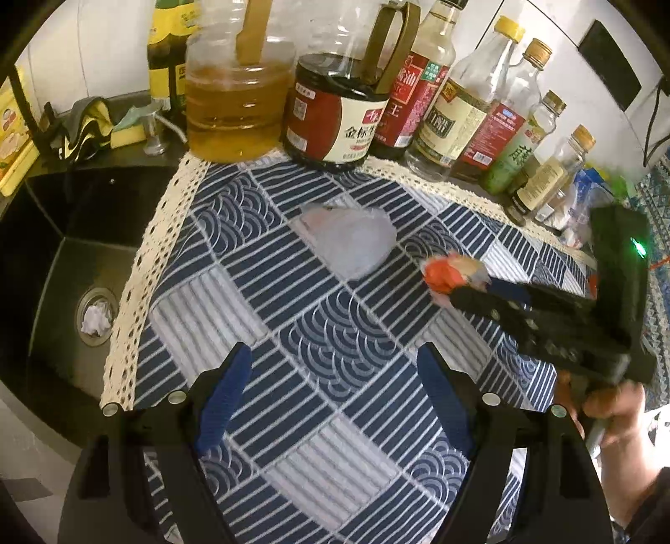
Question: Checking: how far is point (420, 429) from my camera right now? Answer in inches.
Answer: About 6.9 inches

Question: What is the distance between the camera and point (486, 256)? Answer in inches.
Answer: About 10.8 inches

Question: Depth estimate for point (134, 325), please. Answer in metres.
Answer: About 0.150 metres

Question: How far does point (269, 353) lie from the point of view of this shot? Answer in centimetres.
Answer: About 17.7 centimetres

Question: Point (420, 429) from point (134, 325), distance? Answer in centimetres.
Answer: About 23.7 centimetres

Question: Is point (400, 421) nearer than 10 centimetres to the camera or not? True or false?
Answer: False

